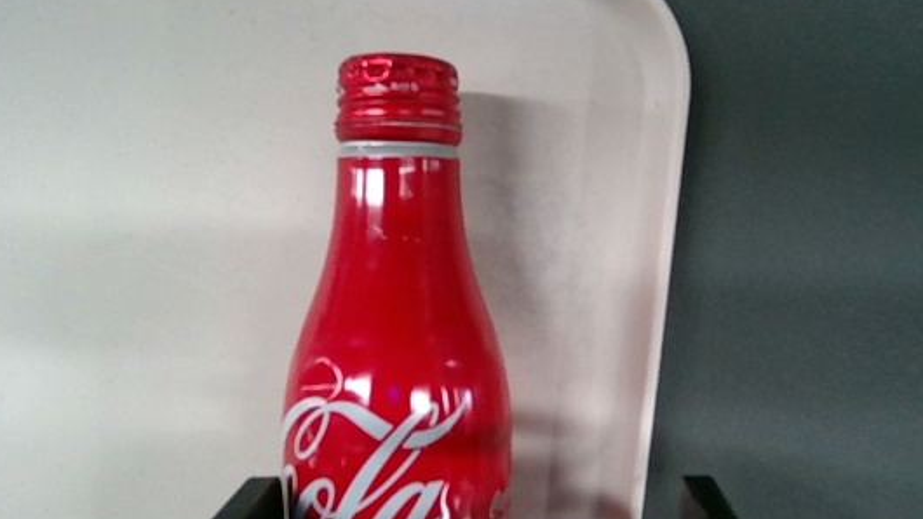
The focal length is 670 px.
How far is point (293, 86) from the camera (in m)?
0.18
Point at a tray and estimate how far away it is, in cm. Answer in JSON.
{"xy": [126, 101], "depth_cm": 18.4}
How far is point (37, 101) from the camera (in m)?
0.18
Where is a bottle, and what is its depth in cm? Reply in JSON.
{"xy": [401, 417], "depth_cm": 13.1}
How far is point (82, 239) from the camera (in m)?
0.19
